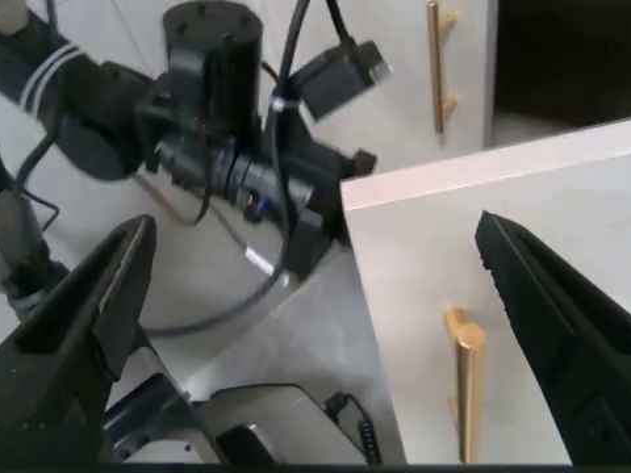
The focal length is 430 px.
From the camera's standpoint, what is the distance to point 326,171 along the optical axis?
0.286m

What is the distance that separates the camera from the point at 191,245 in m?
0.984

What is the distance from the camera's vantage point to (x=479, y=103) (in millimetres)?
491

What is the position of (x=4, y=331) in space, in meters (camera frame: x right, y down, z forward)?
(-0.570, 0.175, 0.750)

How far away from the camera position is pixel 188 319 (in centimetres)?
108.4

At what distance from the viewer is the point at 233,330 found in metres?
1.157

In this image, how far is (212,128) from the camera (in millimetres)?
289

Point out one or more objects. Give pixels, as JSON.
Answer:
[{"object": "open cabinet door", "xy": [580, 225]}]

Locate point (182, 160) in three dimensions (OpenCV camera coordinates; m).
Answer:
(-0.098, -0.055, 0.309)

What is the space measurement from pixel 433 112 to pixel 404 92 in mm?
51

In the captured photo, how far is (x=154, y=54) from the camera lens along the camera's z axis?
714 millimetres

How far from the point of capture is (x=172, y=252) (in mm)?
970

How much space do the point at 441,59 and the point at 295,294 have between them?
74.9 cm
